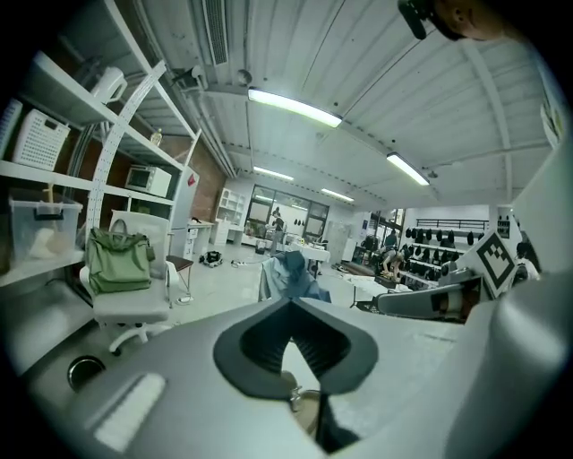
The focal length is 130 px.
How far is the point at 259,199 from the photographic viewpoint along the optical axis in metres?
4.344

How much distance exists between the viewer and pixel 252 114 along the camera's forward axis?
76.20 inches

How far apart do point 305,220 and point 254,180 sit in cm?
217.8

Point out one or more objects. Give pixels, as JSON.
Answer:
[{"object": "glasses", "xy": [301, 398]}]

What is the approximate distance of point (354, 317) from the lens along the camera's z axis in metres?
0.065

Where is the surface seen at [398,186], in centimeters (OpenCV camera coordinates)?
(285.6, -116.4, 284.9)

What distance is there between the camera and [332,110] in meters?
1.551

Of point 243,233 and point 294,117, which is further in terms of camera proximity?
point 243,233

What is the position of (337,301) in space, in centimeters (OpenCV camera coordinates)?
(83.4, 121.9, 210.4)

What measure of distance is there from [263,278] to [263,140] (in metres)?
3.040

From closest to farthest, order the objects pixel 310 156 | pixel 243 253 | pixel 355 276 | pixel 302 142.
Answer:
pixel 355 276 → pixel 302 142 → pixel 310 156 → pixel 243 253

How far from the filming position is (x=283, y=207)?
432.1 cm

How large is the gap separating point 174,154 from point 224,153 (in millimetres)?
1408

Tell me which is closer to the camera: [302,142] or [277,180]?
[302,142]

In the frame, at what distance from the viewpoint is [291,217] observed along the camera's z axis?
4.352 m

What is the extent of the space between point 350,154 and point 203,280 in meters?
3.490

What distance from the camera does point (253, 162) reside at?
368.0 cm

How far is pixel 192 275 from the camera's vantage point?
5.588 feet
